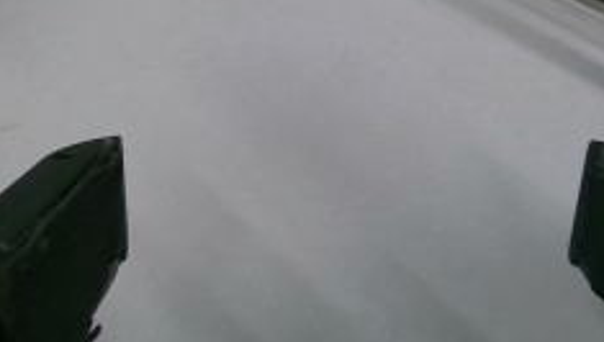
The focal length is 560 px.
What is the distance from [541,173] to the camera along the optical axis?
143 mm

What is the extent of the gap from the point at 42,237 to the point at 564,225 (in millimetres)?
116

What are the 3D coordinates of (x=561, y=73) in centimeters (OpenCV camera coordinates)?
(7.6, -2.9, 16.2)

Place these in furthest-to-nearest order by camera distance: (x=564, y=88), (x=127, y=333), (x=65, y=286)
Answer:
(x=564, y=88)
(x=127, y=333)
(x=65, y=286)

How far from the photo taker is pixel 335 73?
0.163 m

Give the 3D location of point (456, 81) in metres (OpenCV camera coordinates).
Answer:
(0.044, -0.026, 0.160)

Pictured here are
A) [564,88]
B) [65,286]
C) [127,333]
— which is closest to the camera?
[65,286]

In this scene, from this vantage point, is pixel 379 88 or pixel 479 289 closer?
pixel 479 289

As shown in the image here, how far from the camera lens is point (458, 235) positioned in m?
0.134

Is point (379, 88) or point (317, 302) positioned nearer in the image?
point (317, 302)

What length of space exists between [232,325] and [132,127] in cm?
6.4

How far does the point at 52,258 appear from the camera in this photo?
0.218 ft

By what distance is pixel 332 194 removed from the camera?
0.141m

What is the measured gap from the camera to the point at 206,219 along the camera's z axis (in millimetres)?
138

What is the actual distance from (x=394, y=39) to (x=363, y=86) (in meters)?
0.021

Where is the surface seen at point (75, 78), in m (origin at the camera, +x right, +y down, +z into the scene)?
(-0.068, -0.028, 0.165)

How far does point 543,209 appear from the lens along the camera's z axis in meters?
0.137

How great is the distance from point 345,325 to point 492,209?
46 mm

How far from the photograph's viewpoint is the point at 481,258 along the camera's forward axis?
130 millimetres

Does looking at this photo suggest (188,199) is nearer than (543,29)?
Yes

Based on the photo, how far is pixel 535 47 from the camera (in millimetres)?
168

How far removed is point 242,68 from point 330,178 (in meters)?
0.047

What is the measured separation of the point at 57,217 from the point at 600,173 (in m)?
0.077
